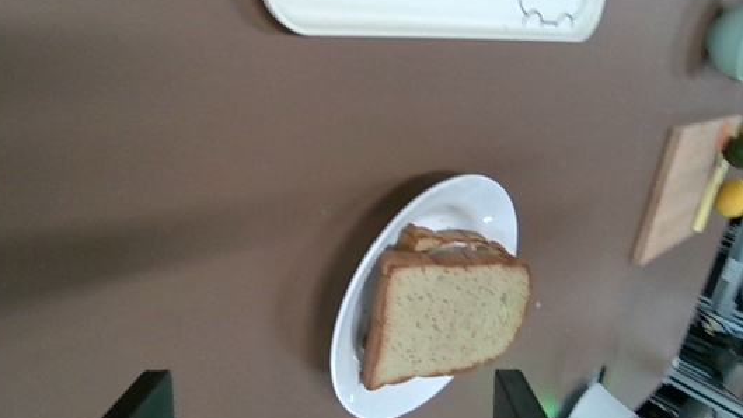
* **horizontal and vertical TCP correction for the white plate @ 468,201:** 0.09 m to the right and 0.02 m up
* **the white plate @ 468,201 offset from fingertips along pointing direction:** 0.30 m
